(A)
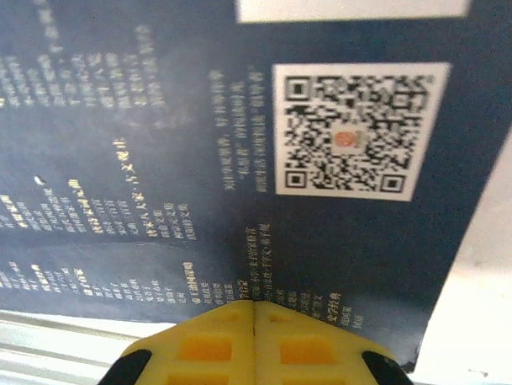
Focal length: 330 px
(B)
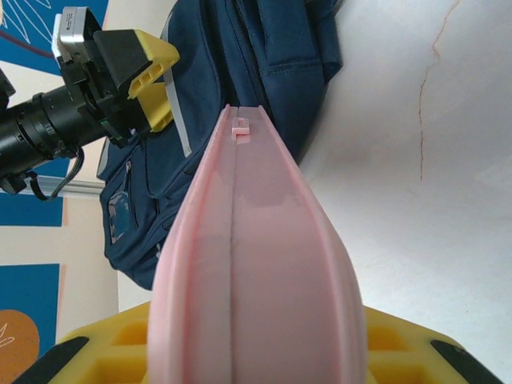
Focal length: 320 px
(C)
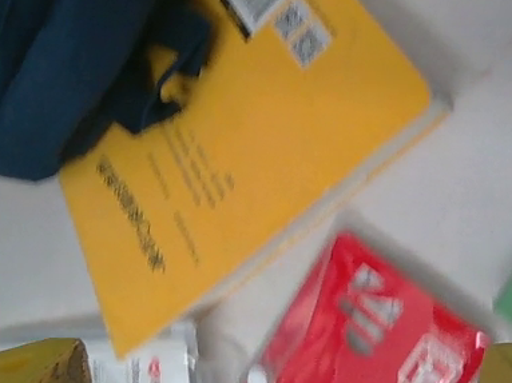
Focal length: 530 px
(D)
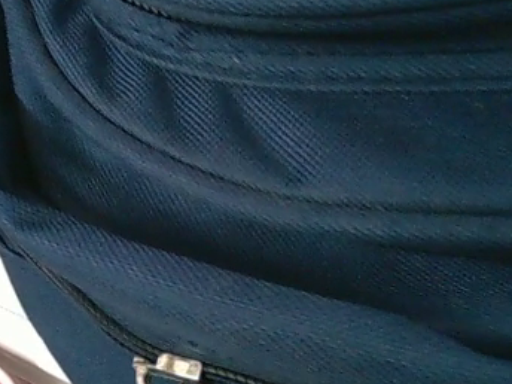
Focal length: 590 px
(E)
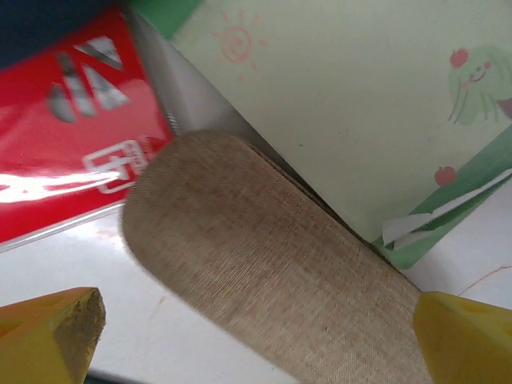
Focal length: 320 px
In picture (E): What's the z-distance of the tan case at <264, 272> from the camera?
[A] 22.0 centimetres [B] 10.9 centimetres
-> B
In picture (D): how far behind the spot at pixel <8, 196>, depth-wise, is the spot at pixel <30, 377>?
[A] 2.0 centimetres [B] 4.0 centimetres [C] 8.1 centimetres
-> B
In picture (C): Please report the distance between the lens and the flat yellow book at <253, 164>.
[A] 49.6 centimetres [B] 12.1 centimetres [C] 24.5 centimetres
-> C
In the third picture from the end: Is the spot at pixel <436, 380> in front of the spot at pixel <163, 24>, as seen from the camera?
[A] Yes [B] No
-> A
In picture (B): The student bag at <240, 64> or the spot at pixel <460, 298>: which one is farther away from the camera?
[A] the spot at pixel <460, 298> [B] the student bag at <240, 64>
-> B
